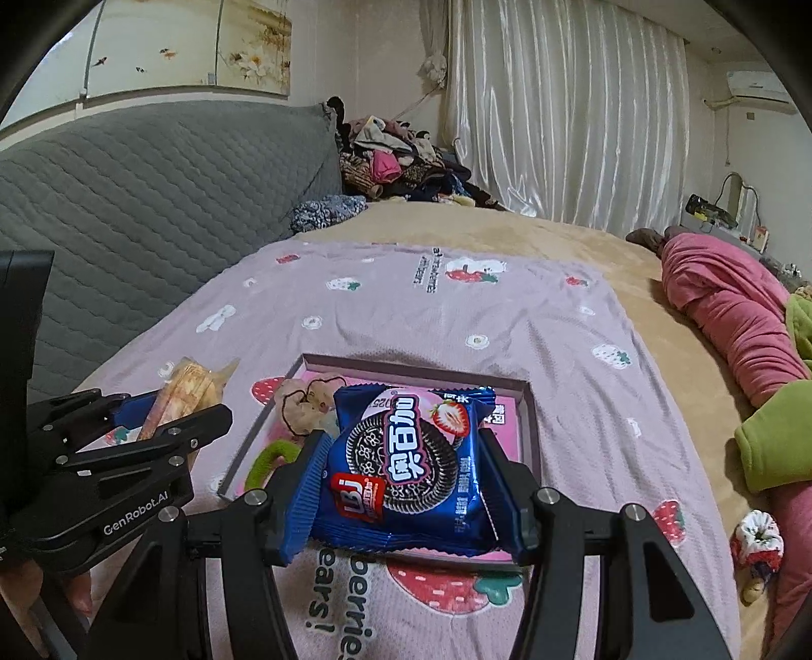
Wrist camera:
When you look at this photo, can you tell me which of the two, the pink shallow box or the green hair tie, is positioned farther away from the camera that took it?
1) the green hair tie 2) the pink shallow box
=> 2
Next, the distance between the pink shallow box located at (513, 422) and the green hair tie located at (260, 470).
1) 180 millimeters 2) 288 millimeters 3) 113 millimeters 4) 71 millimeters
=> 2
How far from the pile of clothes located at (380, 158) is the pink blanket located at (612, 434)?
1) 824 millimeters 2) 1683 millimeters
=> 2
